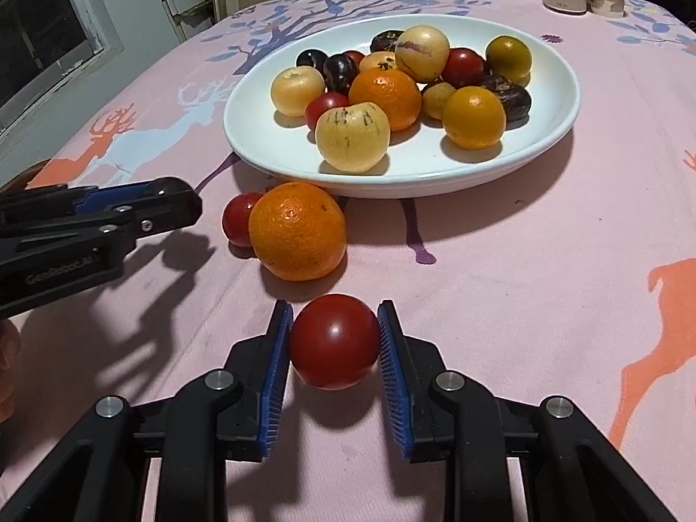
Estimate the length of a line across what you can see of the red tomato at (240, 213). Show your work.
Physical size ≈ 2.8 cm
Edge pixels: (234, 245), (244, 193)
Size in pixels = √((244 − 234)² + (245 − 193)²) = 53 px
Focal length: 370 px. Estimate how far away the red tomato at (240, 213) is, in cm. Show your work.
Depth = focal length × physical size / size in pixels = 370 × 2.8 / 53 = 19.5 cm
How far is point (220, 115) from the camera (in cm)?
33.3
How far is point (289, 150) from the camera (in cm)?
24.7
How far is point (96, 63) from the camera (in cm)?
112.2
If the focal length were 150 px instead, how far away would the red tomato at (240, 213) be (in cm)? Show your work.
Depth = focal length × physical size / size in pixels = 150 × 2.8 / 53 = 7.9 cm
